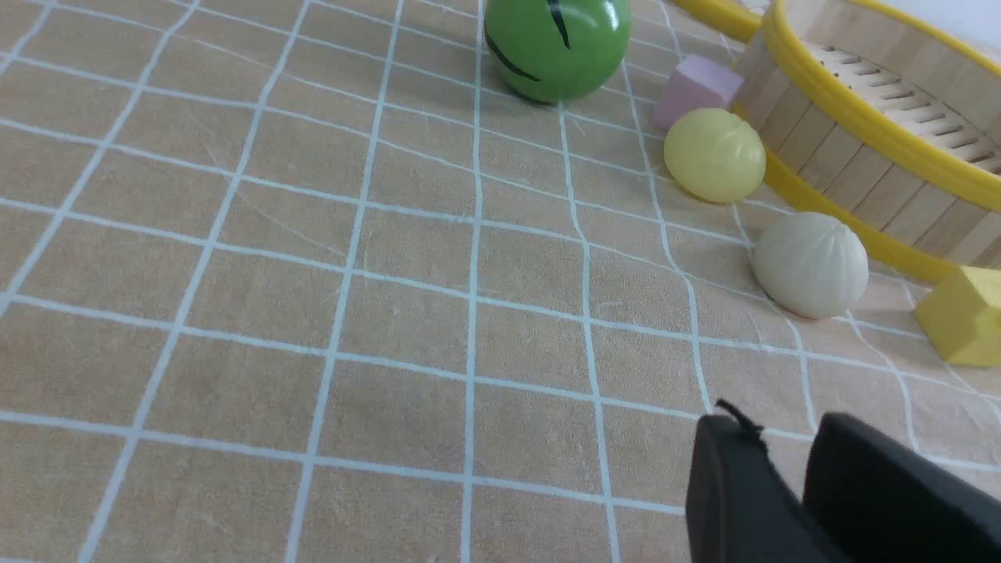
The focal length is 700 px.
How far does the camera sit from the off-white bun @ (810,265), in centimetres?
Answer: 32.6 centimetres
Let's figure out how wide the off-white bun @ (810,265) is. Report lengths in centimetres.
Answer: 5.4 centimetres
